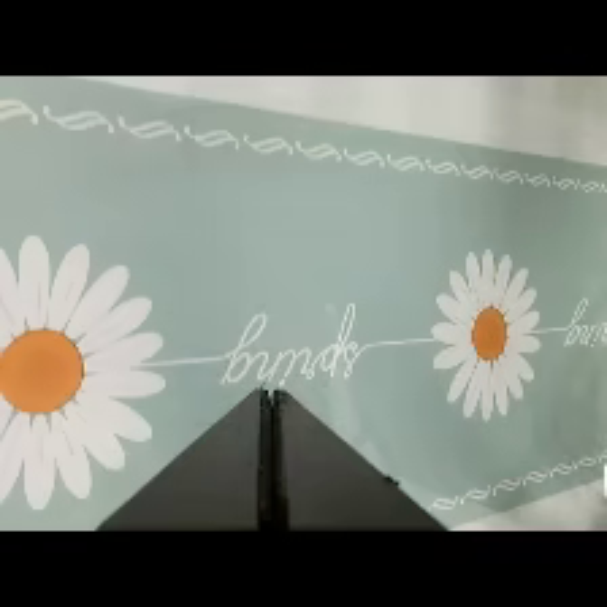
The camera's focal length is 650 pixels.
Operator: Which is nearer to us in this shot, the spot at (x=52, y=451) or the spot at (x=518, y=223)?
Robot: the spot at (x=52, y=451)
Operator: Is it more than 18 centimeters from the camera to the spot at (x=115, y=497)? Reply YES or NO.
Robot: YES
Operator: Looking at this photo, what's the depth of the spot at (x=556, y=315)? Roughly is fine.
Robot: 51 centimeters
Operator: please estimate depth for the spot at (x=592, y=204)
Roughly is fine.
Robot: 53 centimeters
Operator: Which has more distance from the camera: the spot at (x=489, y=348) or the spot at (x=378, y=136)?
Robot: the spot at (x=489, y=348)
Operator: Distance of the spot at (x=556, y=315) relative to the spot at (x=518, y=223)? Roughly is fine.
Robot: 8 centimeters
